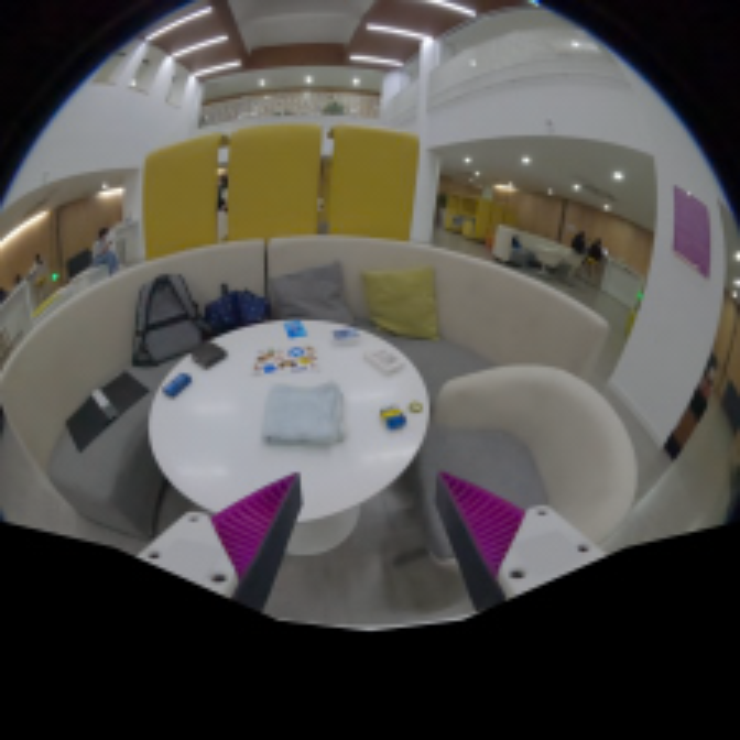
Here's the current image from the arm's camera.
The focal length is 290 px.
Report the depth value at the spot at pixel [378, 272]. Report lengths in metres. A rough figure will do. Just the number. 1.6
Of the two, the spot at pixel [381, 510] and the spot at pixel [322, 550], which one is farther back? spot at pixel [381, 510]
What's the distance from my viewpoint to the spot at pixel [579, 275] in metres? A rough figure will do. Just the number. 6.9
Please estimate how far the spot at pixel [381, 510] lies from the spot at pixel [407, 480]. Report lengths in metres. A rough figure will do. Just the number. 0.2
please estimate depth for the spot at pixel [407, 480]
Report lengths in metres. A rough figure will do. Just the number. 1.3
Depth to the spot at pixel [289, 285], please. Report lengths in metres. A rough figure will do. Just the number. 1.5
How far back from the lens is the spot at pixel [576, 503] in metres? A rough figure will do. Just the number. 0.6
